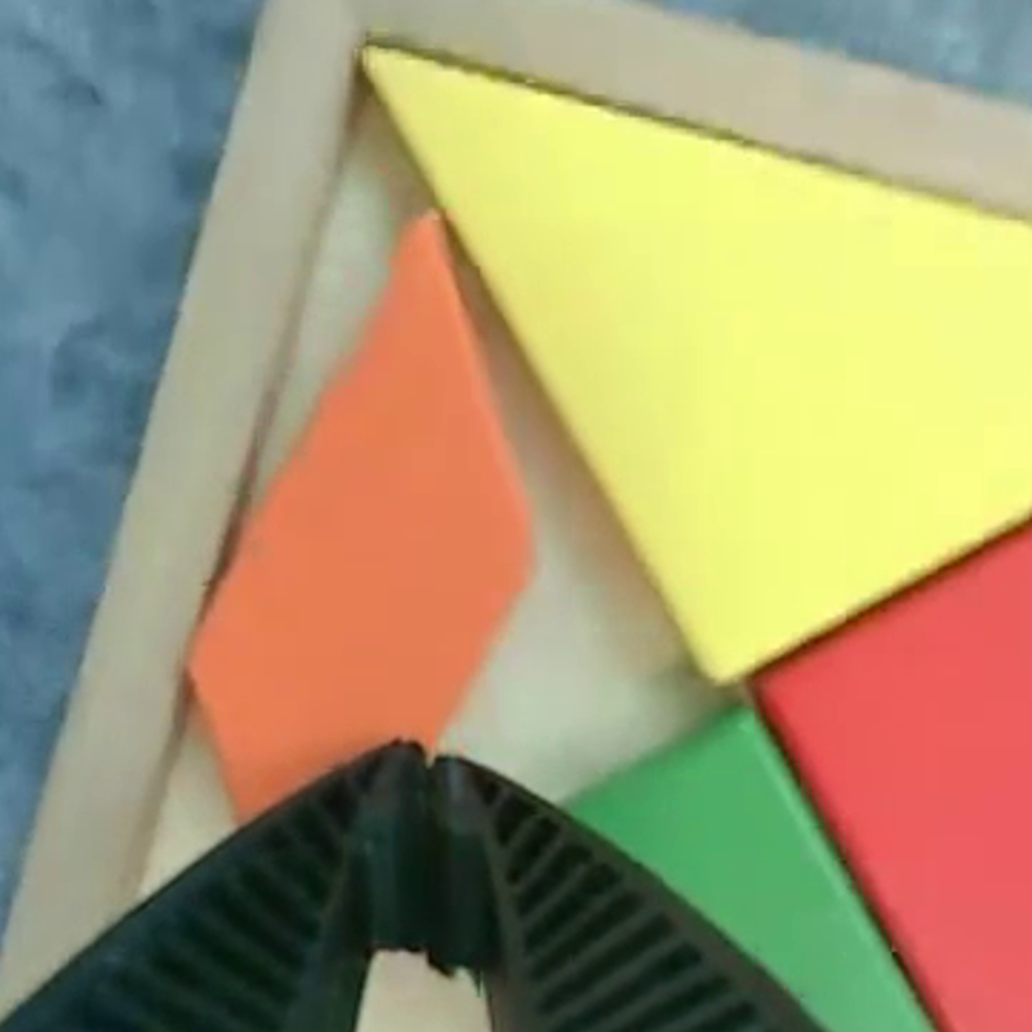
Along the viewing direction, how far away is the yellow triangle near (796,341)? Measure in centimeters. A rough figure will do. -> 12 centimeters
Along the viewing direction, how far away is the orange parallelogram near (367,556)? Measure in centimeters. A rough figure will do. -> 13 centimeters
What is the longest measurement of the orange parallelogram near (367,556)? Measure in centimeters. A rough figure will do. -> 5 centimeters
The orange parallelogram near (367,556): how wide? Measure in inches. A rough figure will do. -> 1 inch
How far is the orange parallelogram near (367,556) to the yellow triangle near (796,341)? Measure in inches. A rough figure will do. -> 2 inches
